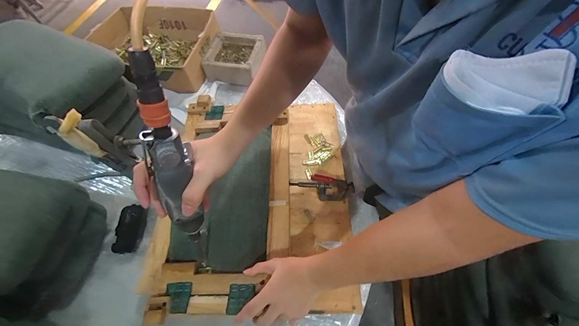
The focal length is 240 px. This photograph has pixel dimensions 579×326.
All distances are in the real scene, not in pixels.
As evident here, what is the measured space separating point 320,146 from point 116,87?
509mm

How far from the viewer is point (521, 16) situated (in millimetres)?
146

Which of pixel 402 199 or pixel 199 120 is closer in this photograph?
pixel 402 199

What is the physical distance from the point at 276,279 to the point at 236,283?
9.2 centimetres

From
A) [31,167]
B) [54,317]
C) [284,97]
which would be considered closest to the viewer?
[284,97]

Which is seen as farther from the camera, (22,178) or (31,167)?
(31,167)

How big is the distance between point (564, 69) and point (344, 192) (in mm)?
463

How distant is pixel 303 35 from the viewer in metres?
0.38

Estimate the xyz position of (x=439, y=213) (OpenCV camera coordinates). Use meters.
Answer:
(0.157, 0.053, 0.257)

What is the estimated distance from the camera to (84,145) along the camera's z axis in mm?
396

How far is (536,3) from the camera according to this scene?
138mm

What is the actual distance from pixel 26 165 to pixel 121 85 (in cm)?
39.6

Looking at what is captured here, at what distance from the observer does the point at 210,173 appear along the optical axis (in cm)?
32.2

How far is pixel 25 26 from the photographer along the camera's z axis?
0.58 m

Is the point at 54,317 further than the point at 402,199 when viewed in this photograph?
Yes

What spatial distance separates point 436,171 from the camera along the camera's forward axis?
0.930 ft

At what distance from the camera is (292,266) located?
1.395ft

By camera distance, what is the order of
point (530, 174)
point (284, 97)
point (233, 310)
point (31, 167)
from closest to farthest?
point (530, 174), point (284, 97), point (233, 310), point (31, 167)

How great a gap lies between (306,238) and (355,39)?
0.41m

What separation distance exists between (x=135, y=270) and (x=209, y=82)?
578mm

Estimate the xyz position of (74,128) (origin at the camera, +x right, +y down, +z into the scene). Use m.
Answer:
(-0.323, -0.052, 0.367)

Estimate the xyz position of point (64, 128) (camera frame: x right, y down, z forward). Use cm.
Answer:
(-32.5, -5.0, 35.4)

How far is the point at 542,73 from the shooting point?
140mm
